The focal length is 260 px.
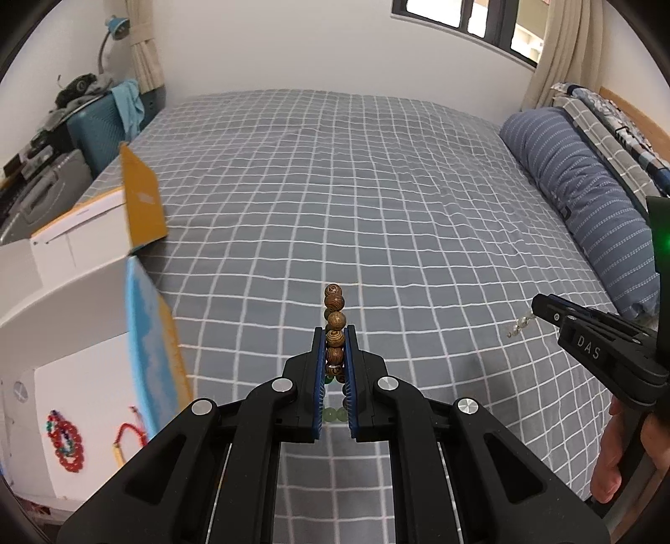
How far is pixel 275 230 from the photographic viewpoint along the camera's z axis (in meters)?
0.405

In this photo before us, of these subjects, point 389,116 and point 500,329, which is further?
point 389,116

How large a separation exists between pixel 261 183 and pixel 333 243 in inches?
9.18

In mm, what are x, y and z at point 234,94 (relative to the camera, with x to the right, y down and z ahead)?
(-395, -724, 789)

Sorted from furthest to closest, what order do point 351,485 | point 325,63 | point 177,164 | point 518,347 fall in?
point 325,63 → point 177,164 → point 518,347 → point 351,485

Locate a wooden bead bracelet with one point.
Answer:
[335, 319]

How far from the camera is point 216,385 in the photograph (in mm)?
242

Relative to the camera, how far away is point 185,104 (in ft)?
2.479

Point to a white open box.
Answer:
(63, 334)

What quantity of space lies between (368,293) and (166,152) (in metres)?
0.731

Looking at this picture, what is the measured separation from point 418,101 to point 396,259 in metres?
0.849

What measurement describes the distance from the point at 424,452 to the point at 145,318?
9.51 inches

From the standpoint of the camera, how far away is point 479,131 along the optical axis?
78.1 centimetres

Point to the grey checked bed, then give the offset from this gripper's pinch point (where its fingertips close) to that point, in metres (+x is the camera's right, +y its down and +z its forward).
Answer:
(355, 188), offset (0.047, -0.212, 0.379)

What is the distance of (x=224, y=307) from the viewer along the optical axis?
11.90 inches

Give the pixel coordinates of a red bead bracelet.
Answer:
(64, 445)

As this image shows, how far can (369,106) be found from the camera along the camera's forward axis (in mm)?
785

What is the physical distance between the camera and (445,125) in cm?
76.2

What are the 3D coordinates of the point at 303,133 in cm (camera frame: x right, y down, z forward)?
(-8.7, -41.6, 67.2)

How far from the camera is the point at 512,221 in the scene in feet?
1.652

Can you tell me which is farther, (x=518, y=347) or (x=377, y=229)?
(x=377, y=229)
